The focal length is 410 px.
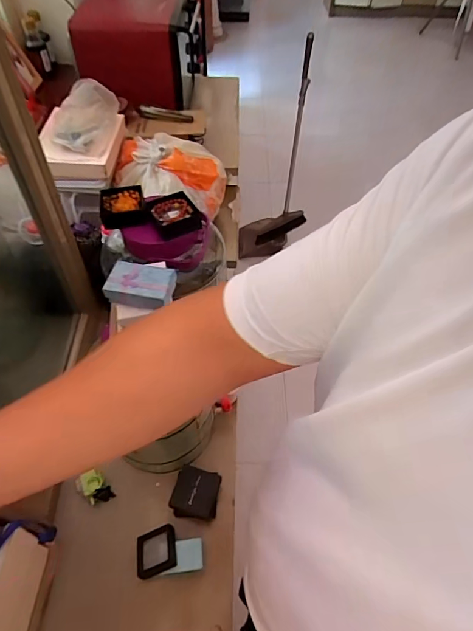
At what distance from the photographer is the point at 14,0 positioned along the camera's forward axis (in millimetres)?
1159

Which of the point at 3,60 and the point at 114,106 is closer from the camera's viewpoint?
the point at 3,60

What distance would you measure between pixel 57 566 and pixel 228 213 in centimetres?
93.1

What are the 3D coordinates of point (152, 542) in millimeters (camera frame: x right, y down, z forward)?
(-151, 407, 728)

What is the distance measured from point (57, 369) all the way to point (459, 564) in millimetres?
1013

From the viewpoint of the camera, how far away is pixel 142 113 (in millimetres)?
1218

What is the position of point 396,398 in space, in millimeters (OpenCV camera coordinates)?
(86, 45, 218)

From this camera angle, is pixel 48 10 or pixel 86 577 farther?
pixel 48 10

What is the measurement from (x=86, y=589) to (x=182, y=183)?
88.9 centimetres

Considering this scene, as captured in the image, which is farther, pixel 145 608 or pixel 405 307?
pixel 145 608

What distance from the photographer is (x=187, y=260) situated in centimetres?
72.7

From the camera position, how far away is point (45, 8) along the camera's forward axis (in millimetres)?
1206

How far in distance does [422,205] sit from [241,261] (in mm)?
1862

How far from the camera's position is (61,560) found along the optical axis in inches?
28.41

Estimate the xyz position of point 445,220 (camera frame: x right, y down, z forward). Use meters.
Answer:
(0.110, -0.050, 0.213)

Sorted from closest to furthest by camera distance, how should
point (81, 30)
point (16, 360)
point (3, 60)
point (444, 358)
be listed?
point (444, 358) → point (3, 60) → point (16, 360) → point (81, 30)

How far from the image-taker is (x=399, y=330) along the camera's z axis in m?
0.229

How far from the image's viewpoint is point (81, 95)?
96.7 cm

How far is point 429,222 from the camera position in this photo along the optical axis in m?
0.218

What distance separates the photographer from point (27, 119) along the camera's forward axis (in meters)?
0.663

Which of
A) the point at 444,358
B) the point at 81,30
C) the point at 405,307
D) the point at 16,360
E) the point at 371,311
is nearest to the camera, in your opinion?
the point at 444,358

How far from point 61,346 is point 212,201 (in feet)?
1.809

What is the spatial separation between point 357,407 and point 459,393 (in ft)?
0.199
